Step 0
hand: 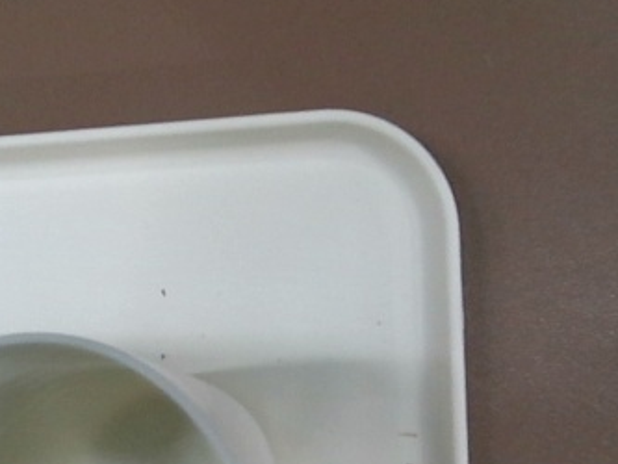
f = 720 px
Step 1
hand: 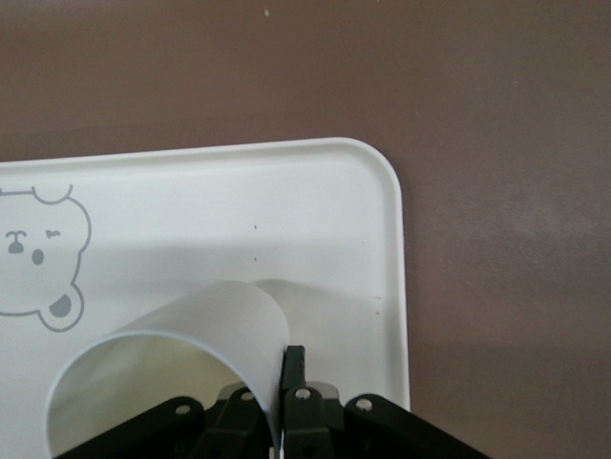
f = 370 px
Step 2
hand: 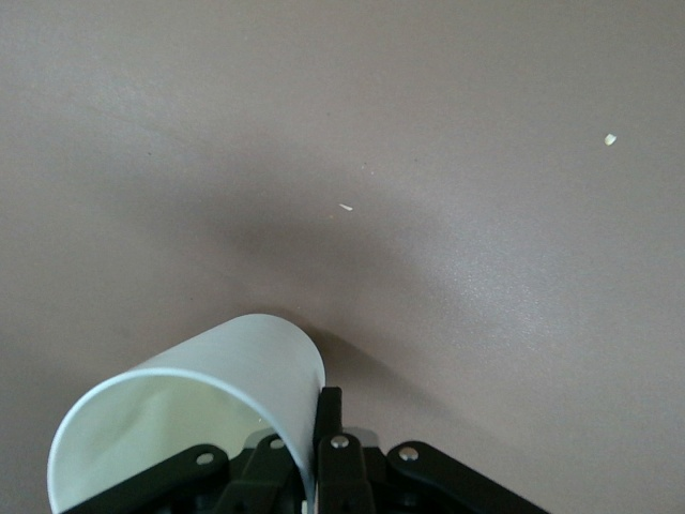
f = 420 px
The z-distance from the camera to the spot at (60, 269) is 21.2 cm.
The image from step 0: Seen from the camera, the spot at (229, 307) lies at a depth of 19.7 cm.
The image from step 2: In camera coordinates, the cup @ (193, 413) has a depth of 17.1 cm.
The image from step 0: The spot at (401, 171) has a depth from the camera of 19.5 cm.
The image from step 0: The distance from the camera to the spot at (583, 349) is 19.1 cm.
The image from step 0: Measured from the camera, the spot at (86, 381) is 17.7 cm away.
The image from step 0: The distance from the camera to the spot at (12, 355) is 14.8 cm.
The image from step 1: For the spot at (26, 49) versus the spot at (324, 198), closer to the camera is the spot at (324, 198).
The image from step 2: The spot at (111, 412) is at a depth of 13.1 cm.
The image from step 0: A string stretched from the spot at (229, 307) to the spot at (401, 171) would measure 5.9 cm.
